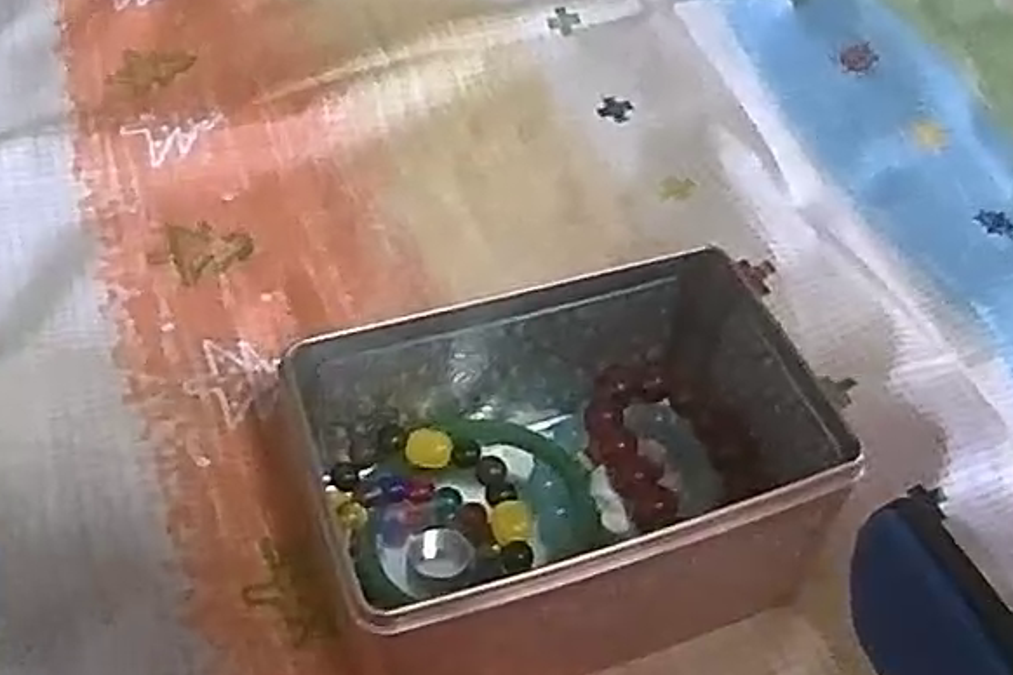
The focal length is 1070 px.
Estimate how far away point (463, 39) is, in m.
0.490
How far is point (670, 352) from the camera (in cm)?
34.5
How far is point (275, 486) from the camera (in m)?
0.330
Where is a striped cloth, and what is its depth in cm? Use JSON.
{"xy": [571, 46], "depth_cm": 49.5}
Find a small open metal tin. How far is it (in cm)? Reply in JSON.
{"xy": [763, 524], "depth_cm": 25.7}
